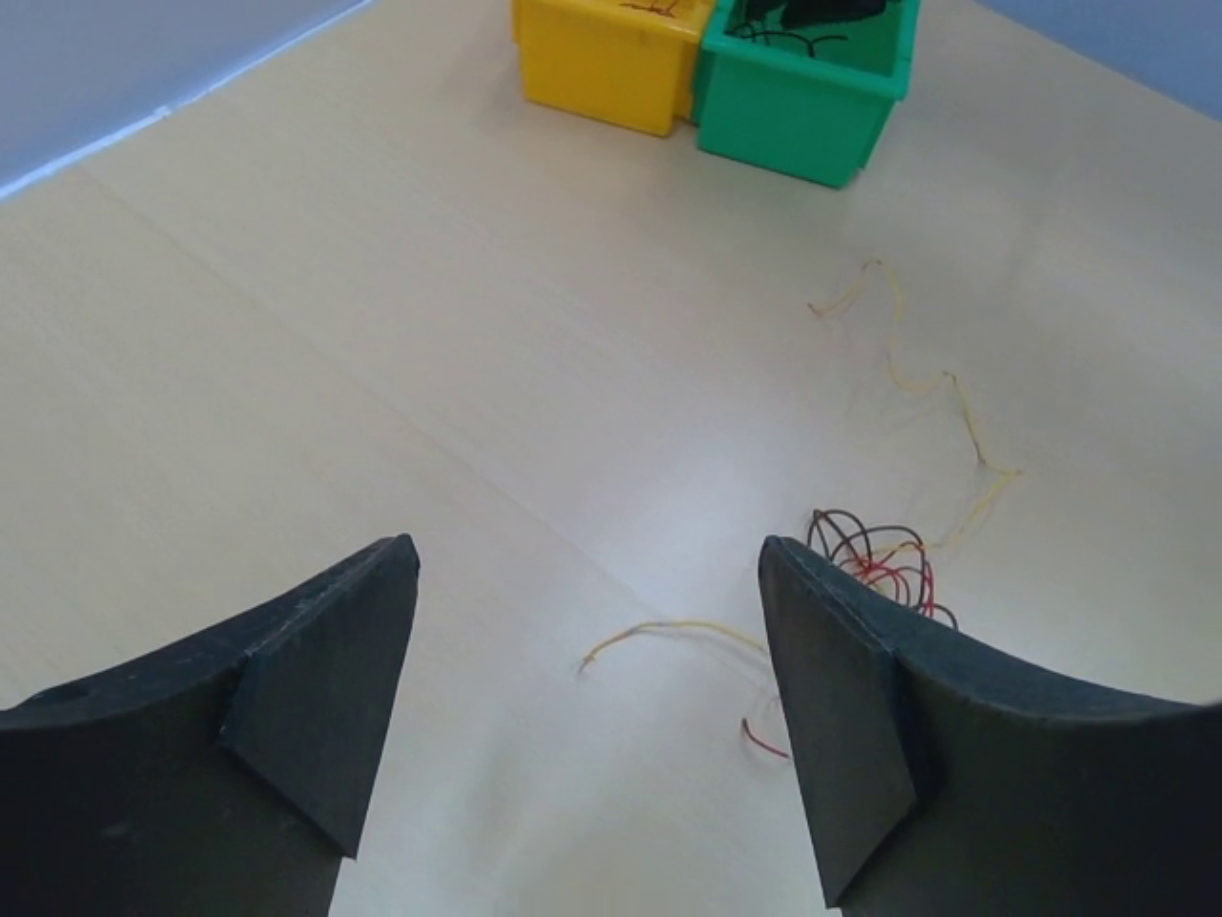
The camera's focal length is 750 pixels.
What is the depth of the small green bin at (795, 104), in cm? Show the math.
Real size ≈ 12.3 cm
Edge pixels: (697, 69), (901, 97)
Size in pixels = √((901 − 697)² + (97 − 69)²) = 206 px
Depth = focal length × real size / size in pixels = 750 × 12.3 / 206 = 44.8 cm
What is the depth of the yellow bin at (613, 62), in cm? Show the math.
Real size ≈ 11.1 cm
Edge pixels: (522, 67), (694, 67)
Size in pixels = 694 − 522 = 172 px
Depth = focal length × real size / size in pixels = 750 × 11.1 / 172 = 48.4 cm
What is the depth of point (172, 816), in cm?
7.0
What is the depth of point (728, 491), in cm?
37.3
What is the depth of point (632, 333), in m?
0.415
